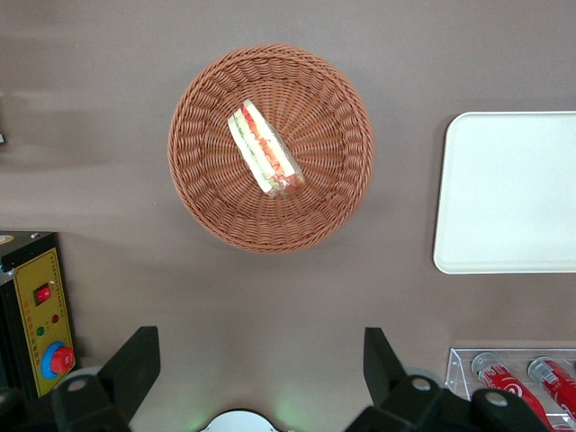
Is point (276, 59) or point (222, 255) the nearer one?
point (276, 59)

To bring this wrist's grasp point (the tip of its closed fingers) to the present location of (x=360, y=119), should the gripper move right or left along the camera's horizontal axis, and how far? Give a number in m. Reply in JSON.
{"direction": "right", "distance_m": 0.108}

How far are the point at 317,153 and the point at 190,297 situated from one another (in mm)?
334

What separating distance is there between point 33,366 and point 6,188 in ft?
0.936

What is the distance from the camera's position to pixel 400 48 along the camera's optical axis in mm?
509

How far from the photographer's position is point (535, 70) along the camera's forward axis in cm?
51.7

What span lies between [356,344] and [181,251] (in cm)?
35.8

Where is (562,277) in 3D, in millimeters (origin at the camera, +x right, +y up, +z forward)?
(475, -99, 606)

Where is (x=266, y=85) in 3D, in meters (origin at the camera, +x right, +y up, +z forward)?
(-0.035, 0.198, 0.511)

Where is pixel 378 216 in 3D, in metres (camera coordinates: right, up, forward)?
(0.145, 0.007, 0.577)

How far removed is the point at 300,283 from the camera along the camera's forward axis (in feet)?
2.001

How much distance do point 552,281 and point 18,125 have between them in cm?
91.9

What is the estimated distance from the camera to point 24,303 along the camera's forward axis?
50.5 cm

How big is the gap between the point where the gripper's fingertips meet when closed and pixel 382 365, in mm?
64

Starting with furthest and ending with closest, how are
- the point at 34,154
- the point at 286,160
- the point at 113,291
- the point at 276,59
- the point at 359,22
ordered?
the point at 113,291, the point at 34,154, the point at 359,22, the point at 276,59, the point at 286,160

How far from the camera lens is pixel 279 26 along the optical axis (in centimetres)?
50.2

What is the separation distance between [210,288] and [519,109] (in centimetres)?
57.7

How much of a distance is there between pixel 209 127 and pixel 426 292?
46.0 cm

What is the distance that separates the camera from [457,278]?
60.7 centimetres

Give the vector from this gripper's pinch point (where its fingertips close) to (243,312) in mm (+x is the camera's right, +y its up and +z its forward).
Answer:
(-72, -112, 462)

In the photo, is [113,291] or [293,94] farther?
[113,291]

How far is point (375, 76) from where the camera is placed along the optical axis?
0.520m

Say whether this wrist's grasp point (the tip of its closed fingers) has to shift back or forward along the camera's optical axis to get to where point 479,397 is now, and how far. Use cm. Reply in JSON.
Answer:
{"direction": "back", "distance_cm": 6.6}

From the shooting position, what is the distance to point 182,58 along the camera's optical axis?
0.513m

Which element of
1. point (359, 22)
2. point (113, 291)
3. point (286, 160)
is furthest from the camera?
point (113, 291)

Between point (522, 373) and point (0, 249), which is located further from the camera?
point (522, 373)

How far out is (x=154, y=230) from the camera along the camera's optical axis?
584 mm
